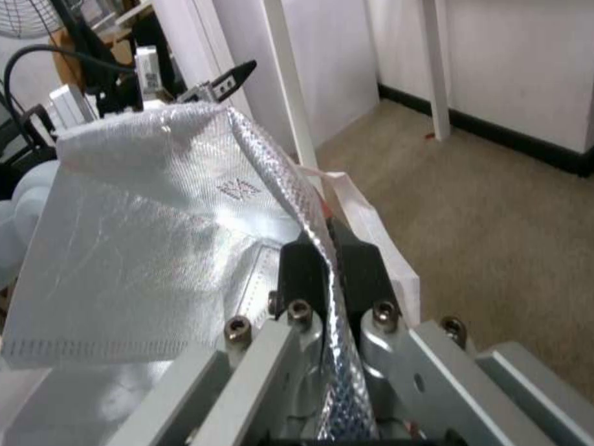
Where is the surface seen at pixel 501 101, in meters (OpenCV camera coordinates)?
(0.638, -0.283, 0.966)

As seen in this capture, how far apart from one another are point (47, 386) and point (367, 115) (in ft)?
4.854

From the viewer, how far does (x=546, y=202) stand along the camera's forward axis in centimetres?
82.2

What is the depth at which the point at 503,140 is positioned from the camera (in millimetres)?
1008

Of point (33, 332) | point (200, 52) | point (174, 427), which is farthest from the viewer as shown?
point (200, 52)

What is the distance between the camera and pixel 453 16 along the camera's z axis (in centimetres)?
100.1

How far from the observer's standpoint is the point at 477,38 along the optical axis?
3.131ft

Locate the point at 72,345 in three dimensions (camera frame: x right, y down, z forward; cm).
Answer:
(-14.0, 5.7, 19.4)

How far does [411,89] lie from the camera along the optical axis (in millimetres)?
1344

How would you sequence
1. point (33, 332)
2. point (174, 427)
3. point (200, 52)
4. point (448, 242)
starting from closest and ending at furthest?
point (174, 427) < point (33, 332) < point (448, 242) < point (200, 52)

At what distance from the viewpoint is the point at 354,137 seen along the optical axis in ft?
4.686

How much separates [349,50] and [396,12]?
0.790ft

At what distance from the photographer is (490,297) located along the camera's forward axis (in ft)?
2.365

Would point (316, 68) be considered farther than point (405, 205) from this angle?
Yes

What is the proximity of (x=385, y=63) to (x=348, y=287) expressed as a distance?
1.490 m

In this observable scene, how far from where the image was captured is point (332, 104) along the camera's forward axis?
146.6cm

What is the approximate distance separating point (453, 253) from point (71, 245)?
856 mm

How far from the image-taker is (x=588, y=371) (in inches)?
22.17

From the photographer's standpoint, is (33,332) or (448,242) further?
(448,242)

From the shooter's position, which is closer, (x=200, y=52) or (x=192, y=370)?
(x=192, y=370)

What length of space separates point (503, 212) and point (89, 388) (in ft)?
3.166

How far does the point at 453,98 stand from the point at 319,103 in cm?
56.2

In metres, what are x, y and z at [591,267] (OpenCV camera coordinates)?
(0.642, 0.073, 0.676)
